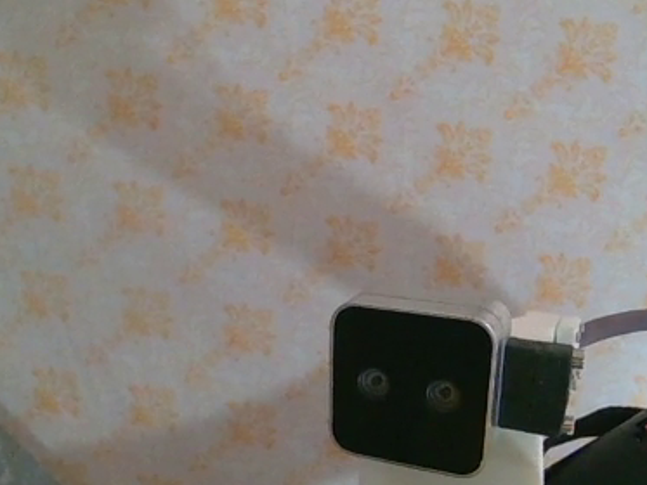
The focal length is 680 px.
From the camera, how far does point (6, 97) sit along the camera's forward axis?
0.60 metres

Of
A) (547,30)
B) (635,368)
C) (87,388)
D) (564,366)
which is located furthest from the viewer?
(87,388)

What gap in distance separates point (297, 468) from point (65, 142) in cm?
36.3

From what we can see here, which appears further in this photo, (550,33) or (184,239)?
(184,239)

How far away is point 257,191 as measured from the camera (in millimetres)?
598

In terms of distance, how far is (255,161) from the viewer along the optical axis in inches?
23.39

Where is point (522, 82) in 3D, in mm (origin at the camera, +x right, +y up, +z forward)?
(161, 129, 561)

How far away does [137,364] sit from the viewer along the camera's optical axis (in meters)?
0.64

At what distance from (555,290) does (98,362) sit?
0.42m

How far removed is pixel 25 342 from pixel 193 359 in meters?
0.16

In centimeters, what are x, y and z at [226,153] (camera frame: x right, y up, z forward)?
(-8.2, 7.5, 59.5)

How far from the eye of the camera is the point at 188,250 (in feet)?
2.01

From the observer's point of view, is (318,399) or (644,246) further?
(318,399)

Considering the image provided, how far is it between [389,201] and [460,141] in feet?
0.25

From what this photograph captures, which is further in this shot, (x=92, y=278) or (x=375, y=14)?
(x=92, y=278)

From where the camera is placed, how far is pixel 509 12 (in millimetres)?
553

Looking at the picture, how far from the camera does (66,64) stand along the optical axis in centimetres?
59.3

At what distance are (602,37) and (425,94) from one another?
0.14 m

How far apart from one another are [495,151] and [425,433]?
0.44 metres

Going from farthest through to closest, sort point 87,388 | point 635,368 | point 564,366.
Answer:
1. point 87,388
2. point 635,368
3. point 564,366

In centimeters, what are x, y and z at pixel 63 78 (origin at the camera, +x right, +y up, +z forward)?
(-21.9, 13.6, 59.6)

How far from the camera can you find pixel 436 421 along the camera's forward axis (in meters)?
0.17

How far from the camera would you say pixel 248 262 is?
0.61 meters
